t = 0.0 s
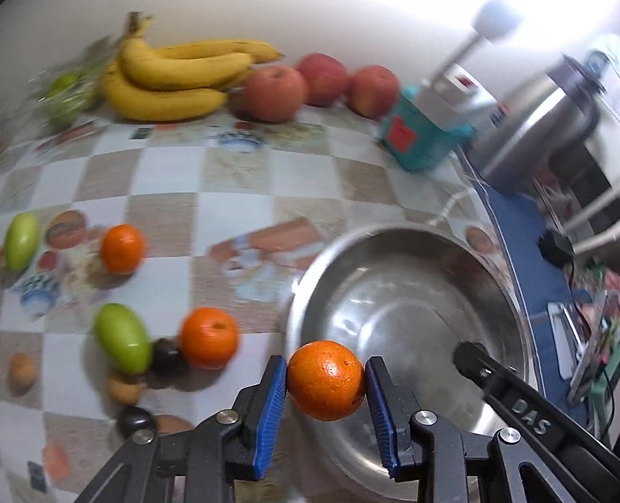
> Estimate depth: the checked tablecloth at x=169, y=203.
The camera sees the checked tablecloth at x=169, y=203 at a depth of 22.5 cm.
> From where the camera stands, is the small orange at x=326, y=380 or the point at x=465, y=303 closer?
Measured from the camera, the closer of the small orange at x=326, y=380 and the point at x=465, y=303 is the small orange at x=326, y=380.
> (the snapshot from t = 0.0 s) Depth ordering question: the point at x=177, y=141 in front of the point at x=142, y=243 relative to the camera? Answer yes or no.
no
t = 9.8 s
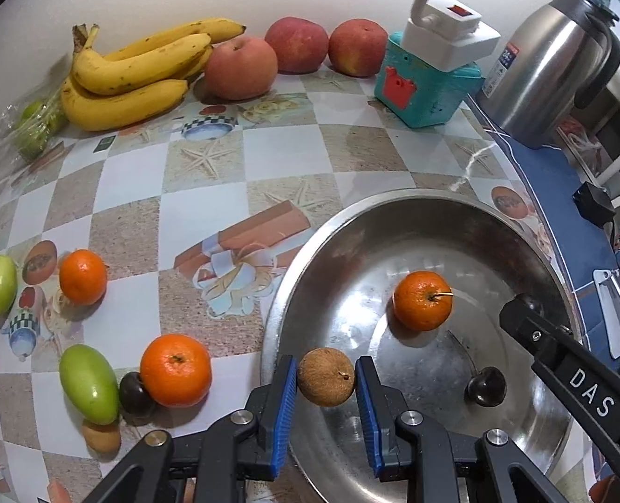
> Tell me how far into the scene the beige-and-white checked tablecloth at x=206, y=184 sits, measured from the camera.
The z-distance from the camera to the beige-and-white checked tablecloth at x=206, y=184 is 20.4 cm.
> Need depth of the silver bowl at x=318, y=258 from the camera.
The z-distance from the camera to the silver bowl at x=318, y=258 is 15.5 cm.
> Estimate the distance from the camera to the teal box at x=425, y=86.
The z-distance from the camera to the teal box at x=425, y=86 is 21.6 cm.
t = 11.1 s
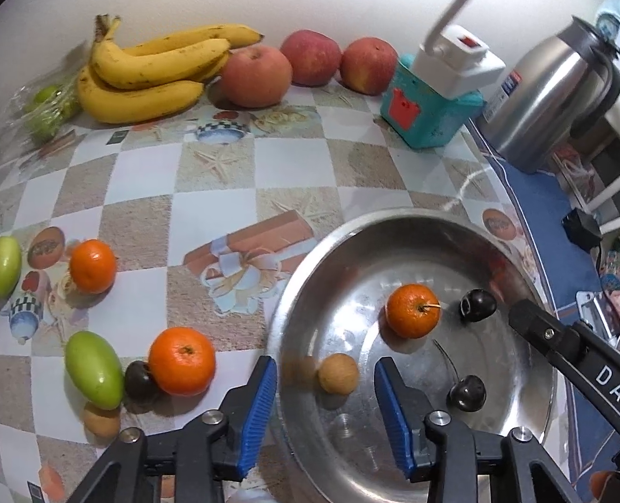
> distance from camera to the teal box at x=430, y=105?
From the lens, the teal box at x=430, y=105 is about 23.3 cm away.
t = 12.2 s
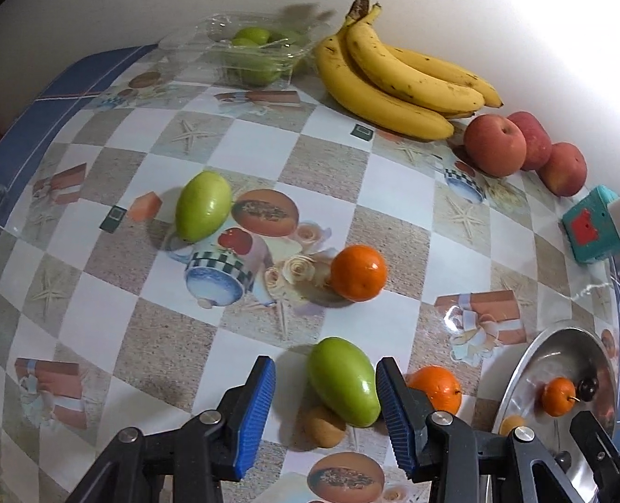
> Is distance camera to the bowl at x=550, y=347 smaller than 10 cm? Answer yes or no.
no
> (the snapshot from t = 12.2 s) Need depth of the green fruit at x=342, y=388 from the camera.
The estimated depth of the green fruit at x=342, y=388 from the camera is 13.8 cm.
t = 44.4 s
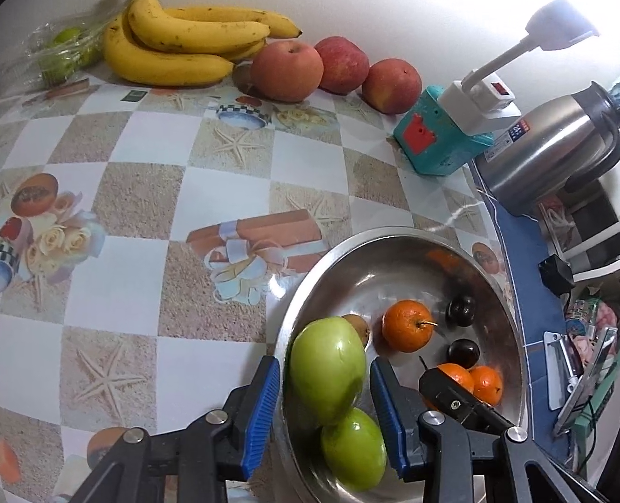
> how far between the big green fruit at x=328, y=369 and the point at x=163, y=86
The actual distance between the big green fruit at x=328, y=369 and the point at x=163, y=86 is close to 29.5 cm.
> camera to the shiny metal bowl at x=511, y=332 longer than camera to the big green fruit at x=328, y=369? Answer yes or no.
yes
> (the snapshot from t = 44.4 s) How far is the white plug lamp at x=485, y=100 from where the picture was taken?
The photo places the white plug lamp at x=485, y=100 at a depth of 18.7 cm.
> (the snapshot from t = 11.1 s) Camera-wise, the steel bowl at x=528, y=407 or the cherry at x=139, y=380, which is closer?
For the steel bowl at x=528, y=407 versus the cherry at x=139, y=380, closer to the camera is the cherry.
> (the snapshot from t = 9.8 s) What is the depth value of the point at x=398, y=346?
Along the camera's viewing axis, the point at x=398, y=346 is 16.6 cm out.
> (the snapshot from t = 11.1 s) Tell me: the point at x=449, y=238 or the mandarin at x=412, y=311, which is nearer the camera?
Measured from the camera, the closer of the point at x=449, y=238 and the mandarin at x=412, y=311 is the mandarin at x=412, y=311.
